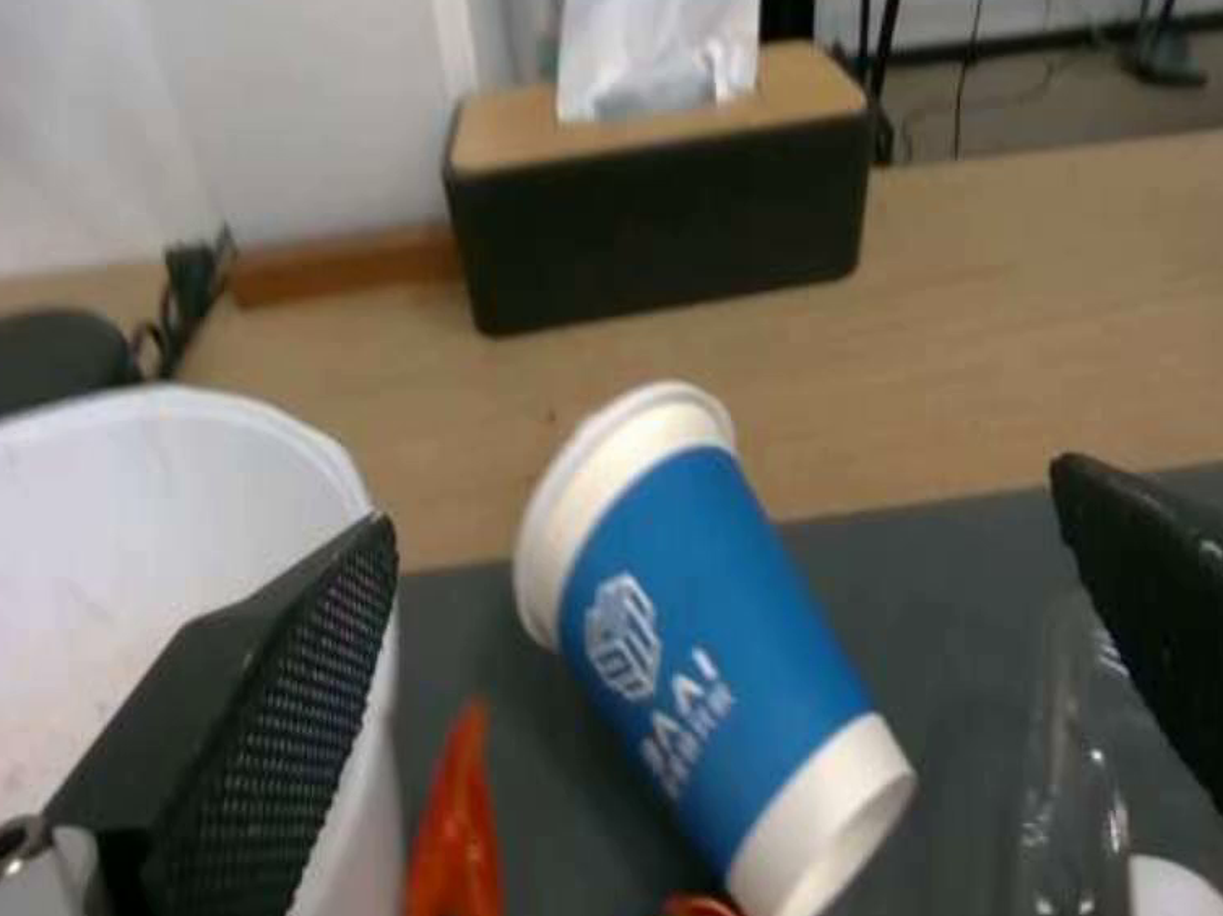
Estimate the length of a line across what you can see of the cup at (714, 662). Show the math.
Actual size ≈ 6.8 cm
Edge pixels: (607, 719), (818, 609)
Size in the image = √((818 - 607)² + (719 - 609)²) = 238 px
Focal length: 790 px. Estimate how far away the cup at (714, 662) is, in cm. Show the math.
Depth = focal length · actual size / size in the image = 790 · 6.8 / 238 = 22.6 cm
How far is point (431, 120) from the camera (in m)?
0.46
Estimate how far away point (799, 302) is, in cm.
45.8
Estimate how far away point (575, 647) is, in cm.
24.1
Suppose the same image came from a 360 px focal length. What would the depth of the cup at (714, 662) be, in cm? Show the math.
Depth = focal length · actual size / size in the image = 360 · 6.8 / 238 = 10.3 cm
